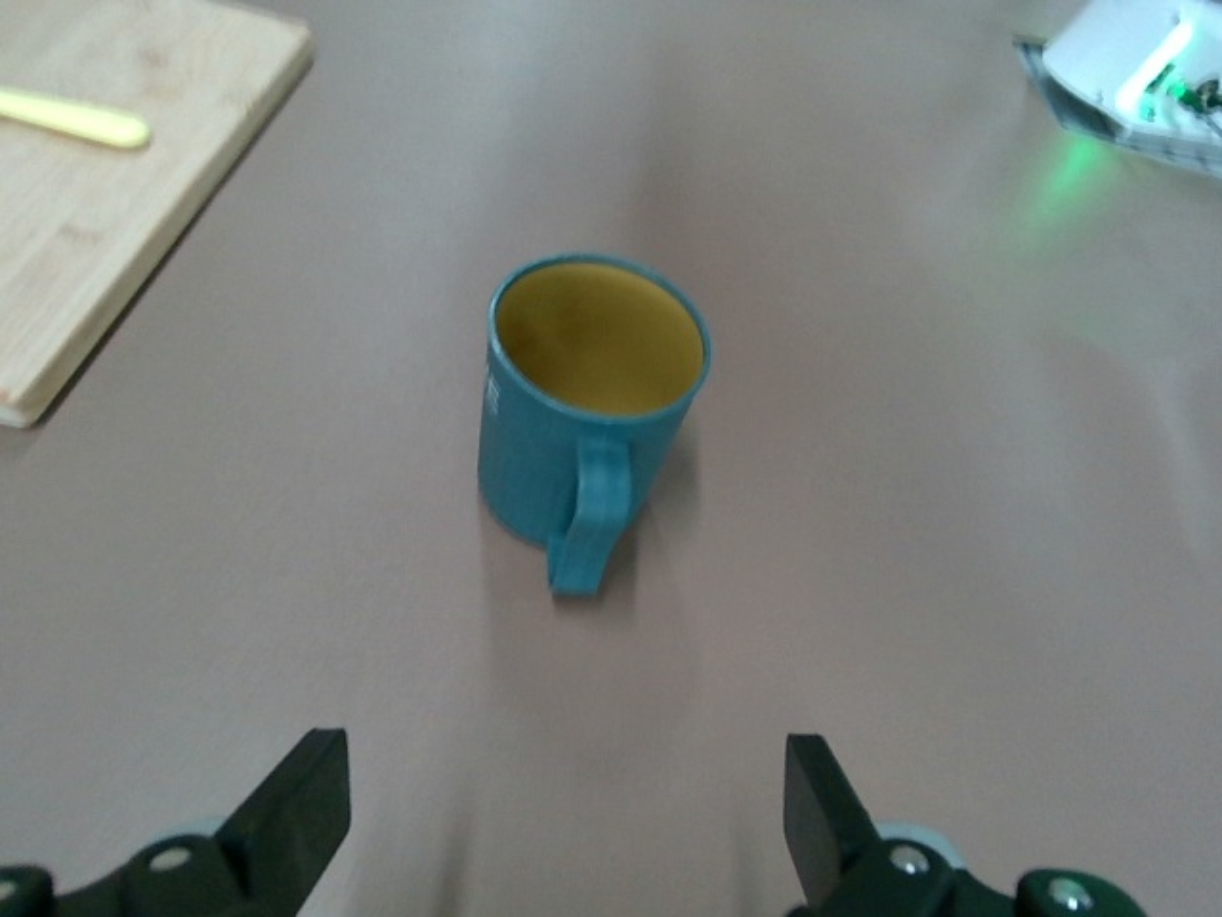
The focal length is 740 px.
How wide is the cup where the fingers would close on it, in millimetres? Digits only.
71
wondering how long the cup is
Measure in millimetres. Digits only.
115
